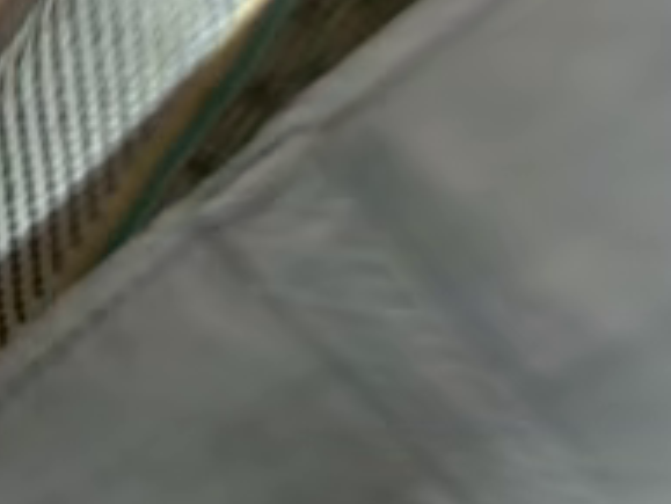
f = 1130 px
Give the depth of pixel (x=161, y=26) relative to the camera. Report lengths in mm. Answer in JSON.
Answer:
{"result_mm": 119}
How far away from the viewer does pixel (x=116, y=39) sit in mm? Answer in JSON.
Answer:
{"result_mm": 118}
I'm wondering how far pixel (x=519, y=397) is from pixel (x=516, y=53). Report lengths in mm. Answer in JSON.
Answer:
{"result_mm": 41}
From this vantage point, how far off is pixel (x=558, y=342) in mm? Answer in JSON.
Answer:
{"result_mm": 141}
